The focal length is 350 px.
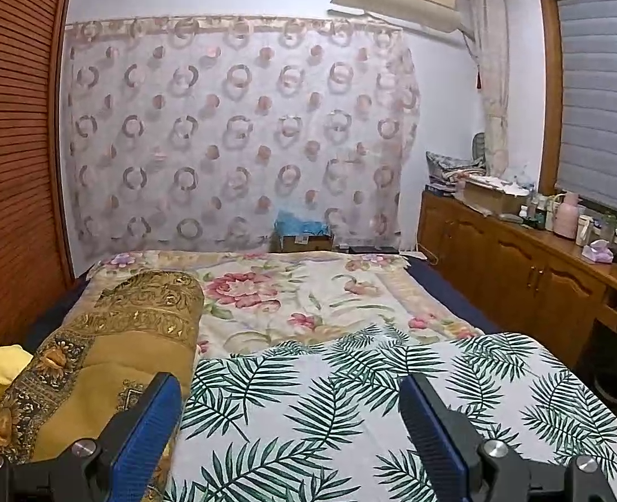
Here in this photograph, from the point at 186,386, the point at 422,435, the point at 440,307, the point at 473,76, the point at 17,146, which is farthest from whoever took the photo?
the point at 473,76

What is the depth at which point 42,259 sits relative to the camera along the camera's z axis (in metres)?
0.93

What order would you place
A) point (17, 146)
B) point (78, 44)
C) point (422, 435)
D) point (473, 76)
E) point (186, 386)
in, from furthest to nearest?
point (473, 76) > point (78, 44) > point (17, 146) > point (186, 386) > point (422, 435)

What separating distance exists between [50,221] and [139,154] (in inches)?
41.55

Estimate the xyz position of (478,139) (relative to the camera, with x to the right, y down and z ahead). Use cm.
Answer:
(126.8, -86.4, 230.9)

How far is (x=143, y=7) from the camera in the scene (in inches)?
64.00

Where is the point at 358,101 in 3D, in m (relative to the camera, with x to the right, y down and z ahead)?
(0.330, -0.981, 2.131)

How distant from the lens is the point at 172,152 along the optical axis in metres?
1.97

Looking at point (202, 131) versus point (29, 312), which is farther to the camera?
point (202, 131)

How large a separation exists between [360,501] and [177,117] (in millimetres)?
2136

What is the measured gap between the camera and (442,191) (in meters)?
2.25

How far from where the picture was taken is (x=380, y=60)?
6.783 feet

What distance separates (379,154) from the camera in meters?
2.27

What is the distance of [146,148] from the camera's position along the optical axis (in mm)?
1920

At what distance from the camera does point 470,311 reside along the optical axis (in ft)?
3.98

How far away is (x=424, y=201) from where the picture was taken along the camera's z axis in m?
2.43

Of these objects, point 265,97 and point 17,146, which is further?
point 265,97

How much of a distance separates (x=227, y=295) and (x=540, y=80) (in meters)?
2.24

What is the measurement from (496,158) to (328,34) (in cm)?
135.7

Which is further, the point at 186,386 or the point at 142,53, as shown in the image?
the point at 142,53

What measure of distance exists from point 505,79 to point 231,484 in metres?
2.63

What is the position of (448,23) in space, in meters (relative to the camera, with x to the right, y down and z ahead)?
(1.014, -1.650, 1.969)

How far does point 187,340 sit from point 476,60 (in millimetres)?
2787
